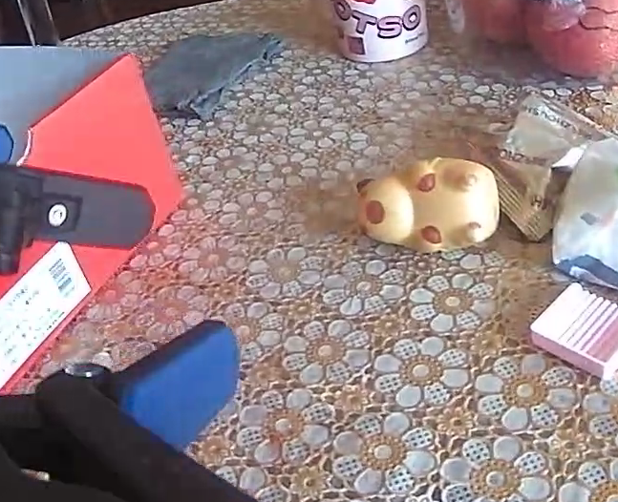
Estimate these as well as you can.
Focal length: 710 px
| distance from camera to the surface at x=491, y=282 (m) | 0.349 |
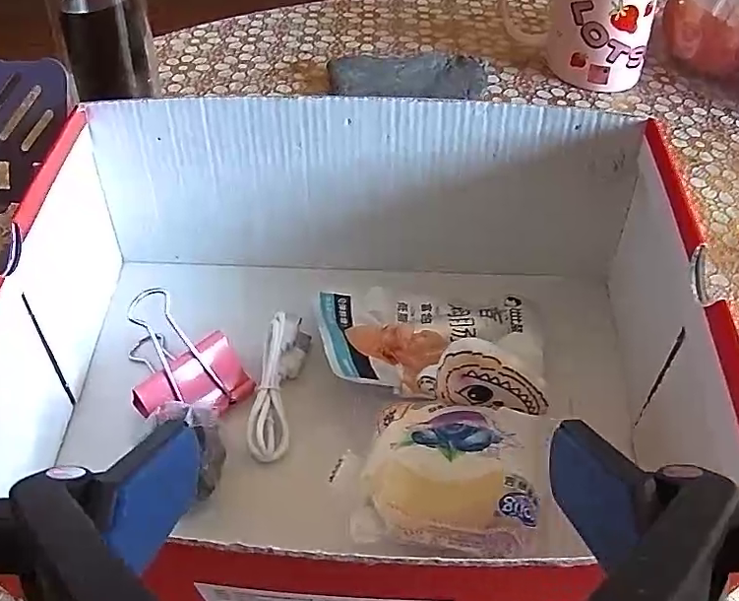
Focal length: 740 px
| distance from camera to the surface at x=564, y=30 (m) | 0.512 |
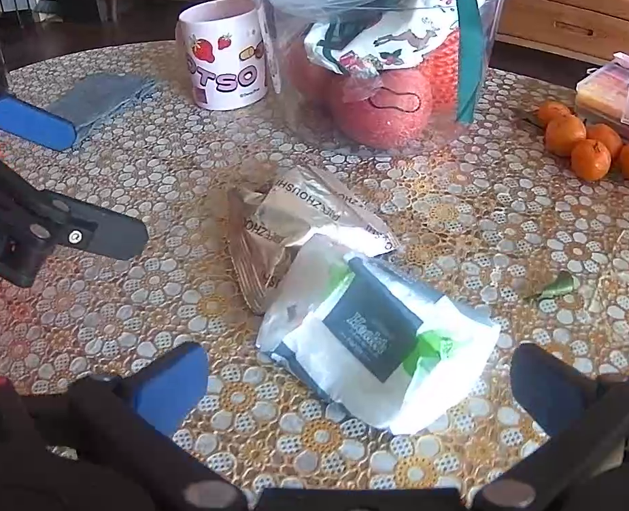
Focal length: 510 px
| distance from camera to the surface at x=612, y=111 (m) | 0.363 |
